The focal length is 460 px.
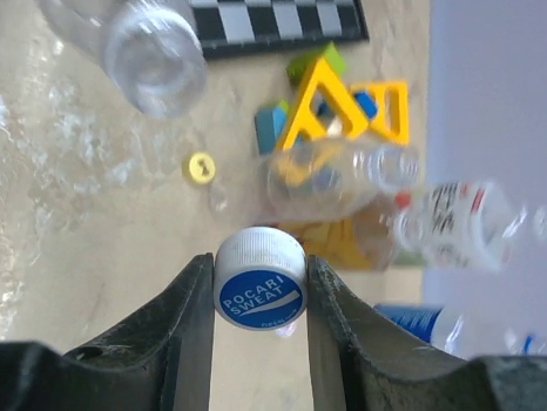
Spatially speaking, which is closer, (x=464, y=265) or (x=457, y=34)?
(x=464, y=265)

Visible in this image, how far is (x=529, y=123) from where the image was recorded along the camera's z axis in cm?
62.9

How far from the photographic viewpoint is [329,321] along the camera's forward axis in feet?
0.30

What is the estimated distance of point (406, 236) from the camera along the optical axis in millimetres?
363

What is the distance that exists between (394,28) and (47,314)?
1.916 feet

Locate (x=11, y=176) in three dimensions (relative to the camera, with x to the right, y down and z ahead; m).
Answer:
(-0.194, -0.021, 0.337)

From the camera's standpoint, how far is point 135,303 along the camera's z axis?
15.39 inches

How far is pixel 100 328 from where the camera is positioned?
370 mm

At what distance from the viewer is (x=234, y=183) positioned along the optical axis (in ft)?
1.51

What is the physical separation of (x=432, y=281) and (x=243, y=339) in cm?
66.3

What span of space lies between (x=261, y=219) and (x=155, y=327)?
0.32m

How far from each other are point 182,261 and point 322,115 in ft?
0.75

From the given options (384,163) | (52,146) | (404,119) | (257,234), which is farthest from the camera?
(404,119)

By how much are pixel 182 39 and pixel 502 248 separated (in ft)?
1.32

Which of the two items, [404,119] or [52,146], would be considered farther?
[404,119]

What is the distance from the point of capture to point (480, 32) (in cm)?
70.5

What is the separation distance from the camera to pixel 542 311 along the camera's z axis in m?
0.58

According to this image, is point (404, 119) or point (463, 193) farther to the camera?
point (404, 119)

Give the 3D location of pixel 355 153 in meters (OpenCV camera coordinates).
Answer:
(0.057, -0.036, 0.324)

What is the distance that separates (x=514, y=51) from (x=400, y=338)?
2.321ft

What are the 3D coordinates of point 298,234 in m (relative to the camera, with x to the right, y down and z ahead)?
(0.023, 0.026, 0.425)

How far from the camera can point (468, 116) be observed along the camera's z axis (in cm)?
69.6

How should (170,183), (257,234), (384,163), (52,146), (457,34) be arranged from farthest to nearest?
(457,34) → (170,183) → (52,146) → (384,163) → (257,234)
